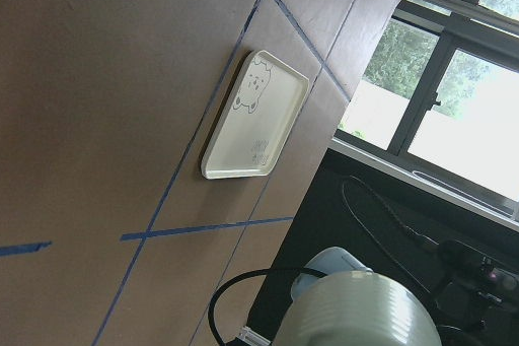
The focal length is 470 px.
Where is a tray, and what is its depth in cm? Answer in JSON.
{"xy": [269, 93], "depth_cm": 85.0}
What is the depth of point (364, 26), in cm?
123.0
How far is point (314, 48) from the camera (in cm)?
96.2
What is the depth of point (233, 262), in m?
1.084
